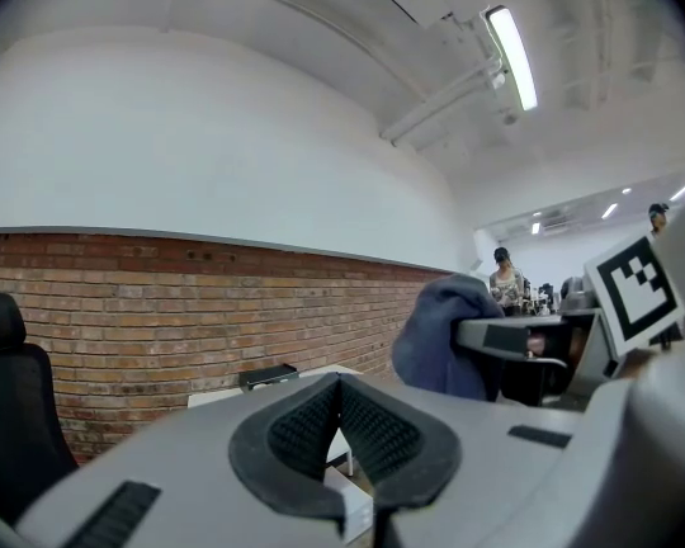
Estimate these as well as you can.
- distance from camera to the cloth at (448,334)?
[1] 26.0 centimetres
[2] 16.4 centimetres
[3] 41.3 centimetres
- 2
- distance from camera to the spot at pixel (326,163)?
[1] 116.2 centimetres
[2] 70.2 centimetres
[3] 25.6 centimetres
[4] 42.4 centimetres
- 1
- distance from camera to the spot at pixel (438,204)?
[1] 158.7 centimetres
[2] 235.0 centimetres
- 2
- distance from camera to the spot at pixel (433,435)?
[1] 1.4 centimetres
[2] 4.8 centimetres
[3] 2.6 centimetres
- 2
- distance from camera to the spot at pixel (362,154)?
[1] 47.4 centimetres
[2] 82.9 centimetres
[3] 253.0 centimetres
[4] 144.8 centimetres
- 4
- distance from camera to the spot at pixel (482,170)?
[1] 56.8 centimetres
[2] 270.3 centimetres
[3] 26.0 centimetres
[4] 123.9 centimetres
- 2
